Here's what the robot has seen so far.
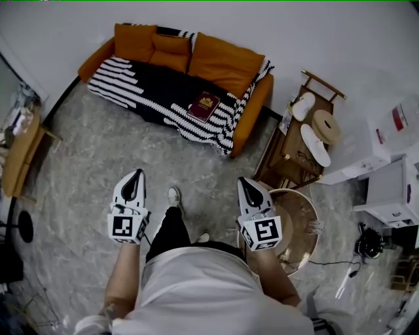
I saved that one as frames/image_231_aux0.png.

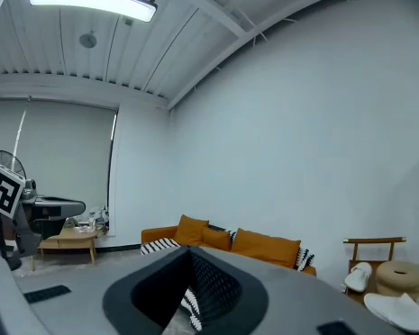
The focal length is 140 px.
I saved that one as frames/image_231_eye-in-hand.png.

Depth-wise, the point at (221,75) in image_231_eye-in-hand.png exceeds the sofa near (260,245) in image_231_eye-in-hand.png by 0.9 m.
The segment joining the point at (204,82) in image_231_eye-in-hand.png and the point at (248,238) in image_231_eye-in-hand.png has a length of 2.3 m.
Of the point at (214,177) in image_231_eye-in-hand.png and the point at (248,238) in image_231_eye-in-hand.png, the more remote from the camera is the point at (214,177) in image_231_eye-in-hand.png.
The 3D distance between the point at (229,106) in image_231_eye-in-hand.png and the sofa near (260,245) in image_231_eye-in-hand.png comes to 1.5 m.
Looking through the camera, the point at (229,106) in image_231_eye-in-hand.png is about 1.6 m away.
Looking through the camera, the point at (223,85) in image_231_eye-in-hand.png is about 1.8 m away.
